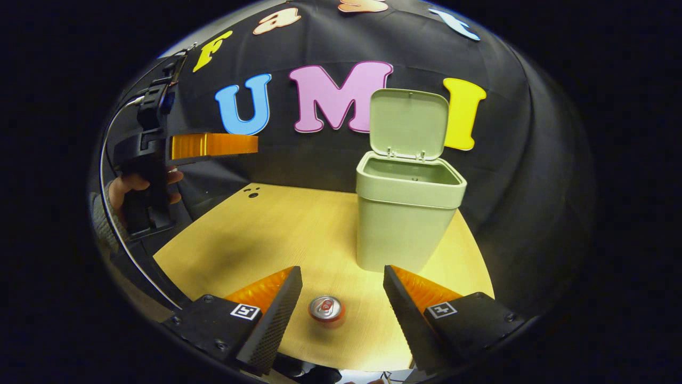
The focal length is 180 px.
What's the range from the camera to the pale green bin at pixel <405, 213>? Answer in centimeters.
Around 27.1 centimeters
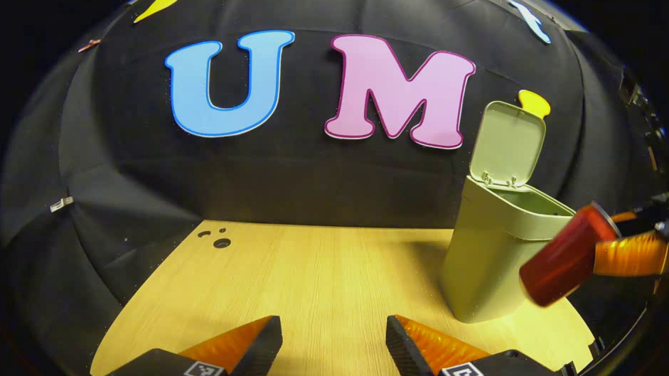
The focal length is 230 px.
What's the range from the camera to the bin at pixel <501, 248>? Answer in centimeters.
Around 26.9 centimeters
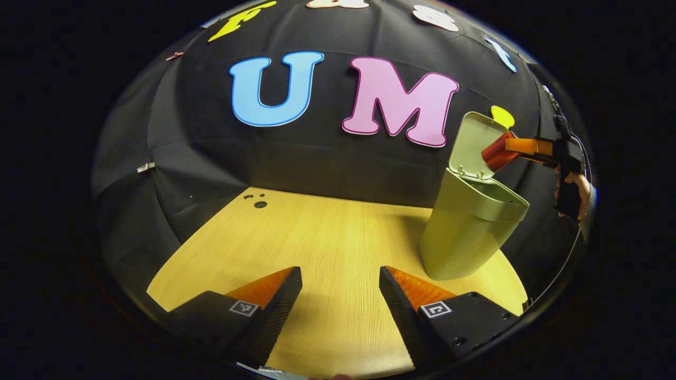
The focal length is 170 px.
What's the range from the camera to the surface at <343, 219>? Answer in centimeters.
Around 57.7 centimeters
